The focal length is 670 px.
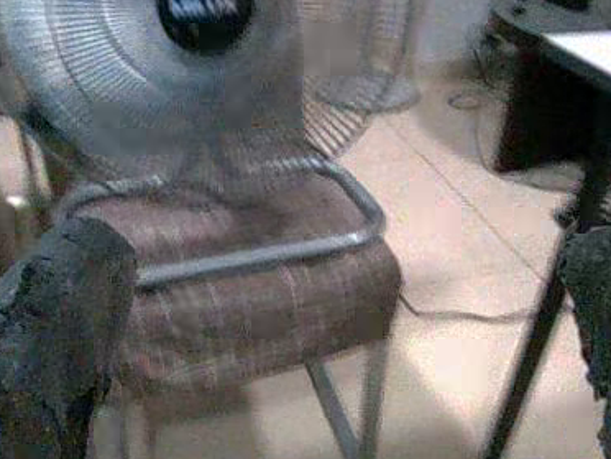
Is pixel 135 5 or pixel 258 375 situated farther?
pixel 258 375

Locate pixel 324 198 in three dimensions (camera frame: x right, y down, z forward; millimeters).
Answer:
(23, -39, 835)

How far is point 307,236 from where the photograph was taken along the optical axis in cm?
77.0

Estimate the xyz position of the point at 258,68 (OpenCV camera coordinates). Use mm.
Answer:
(-46, -157, 643)

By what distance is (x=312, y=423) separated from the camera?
39.95 inches

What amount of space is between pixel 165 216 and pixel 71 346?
2.372ft

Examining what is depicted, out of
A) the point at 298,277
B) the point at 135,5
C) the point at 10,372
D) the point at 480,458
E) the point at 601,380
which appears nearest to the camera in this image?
the point at 10,372

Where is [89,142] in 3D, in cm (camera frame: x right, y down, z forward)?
(-21.1, -8.5, 64.5)

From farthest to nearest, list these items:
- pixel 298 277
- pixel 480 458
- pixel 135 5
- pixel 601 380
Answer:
pixel 480 458 > pixel 298 277 > pixel 135 5 > pixel 601 380

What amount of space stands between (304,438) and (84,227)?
95.4cm

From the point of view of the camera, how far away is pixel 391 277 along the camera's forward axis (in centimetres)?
75.5

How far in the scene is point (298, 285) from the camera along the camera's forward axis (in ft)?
2.366

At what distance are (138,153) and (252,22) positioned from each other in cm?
18.1

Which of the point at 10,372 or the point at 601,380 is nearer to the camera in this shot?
the point at 10,372

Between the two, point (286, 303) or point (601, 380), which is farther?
point (286, 303)

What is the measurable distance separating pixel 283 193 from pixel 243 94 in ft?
0.665

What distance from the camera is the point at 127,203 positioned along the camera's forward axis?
0.800m

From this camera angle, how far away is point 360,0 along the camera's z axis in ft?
2.084

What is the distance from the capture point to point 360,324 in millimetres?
762

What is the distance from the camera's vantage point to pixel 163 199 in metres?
0.799

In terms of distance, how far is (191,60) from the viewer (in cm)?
60.5

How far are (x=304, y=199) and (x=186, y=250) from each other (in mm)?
168

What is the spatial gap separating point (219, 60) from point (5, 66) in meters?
0.196
